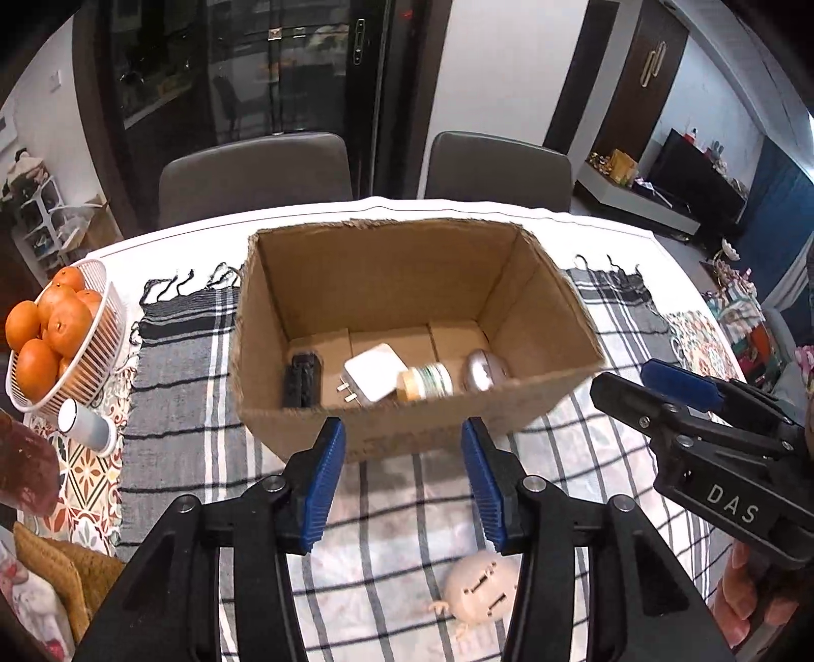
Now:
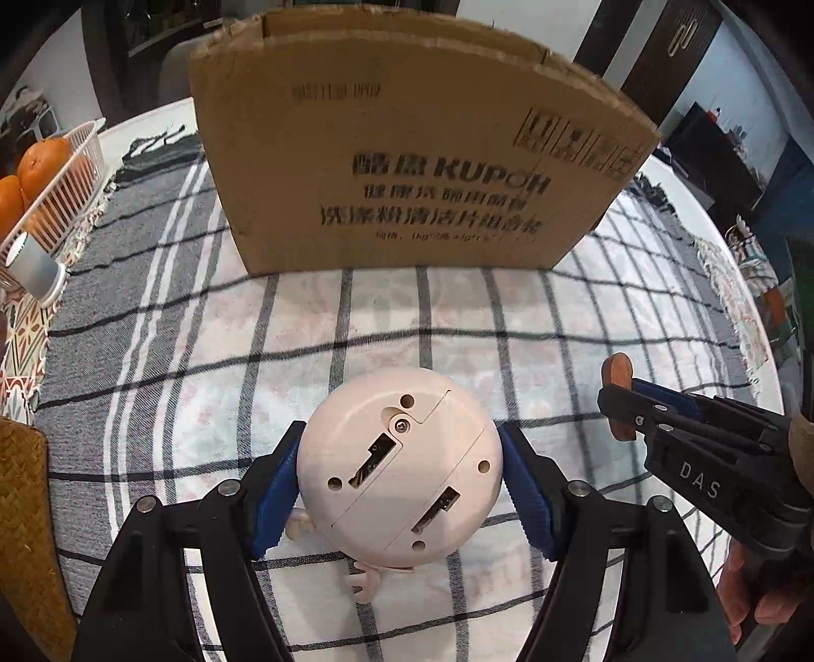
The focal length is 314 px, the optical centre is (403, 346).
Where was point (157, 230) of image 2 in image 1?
[199, 410]
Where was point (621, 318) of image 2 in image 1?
[579, 452]
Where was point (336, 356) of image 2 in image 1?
[361, 526]
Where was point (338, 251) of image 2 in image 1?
[356, 458]
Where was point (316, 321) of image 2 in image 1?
[347, 501]
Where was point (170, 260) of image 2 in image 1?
[220, 442]
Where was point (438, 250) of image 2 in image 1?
[427, 447]
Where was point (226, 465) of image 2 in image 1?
[298, 593]
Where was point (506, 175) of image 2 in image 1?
hidden
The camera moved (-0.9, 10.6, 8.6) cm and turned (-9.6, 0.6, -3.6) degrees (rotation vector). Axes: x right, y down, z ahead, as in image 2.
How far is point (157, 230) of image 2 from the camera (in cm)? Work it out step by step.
In image 1: (199, 410)
Lens distortion: too large to triangulate
Depth ≈ 19.3 cm
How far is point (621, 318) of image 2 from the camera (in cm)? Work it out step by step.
In image 1: (579, 452)
Lens distortion: too large to triangulate
Depth ≈ 23.3 cm
